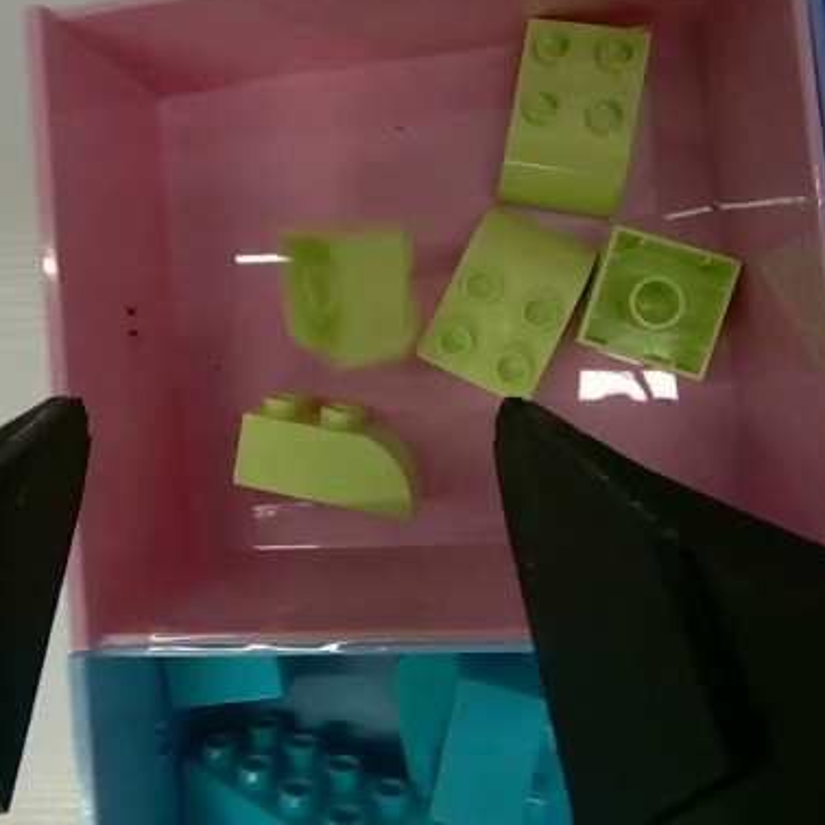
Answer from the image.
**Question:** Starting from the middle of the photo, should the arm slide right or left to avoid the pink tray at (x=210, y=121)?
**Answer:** Right

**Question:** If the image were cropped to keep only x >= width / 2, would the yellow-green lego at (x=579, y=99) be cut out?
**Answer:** No

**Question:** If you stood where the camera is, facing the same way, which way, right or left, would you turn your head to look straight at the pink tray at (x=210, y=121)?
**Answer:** Left

